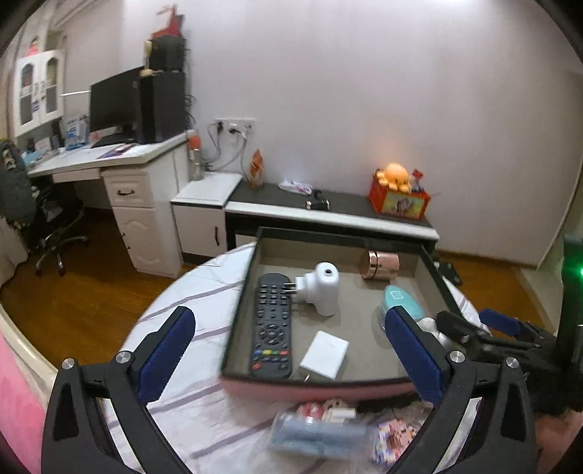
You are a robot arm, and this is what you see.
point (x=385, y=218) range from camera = 1196 millimetres
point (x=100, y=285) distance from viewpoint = 1036 millimetres
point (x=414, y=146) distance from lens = 1197 millimetres
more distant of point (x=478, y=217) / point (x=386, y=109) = point (x=478, y=217)
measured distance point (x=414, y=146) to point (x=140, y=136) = 1560 millimetres
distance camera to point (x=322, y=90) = 1068 millimetres
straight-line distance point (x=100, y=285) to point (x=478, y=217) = 2777 millimetres
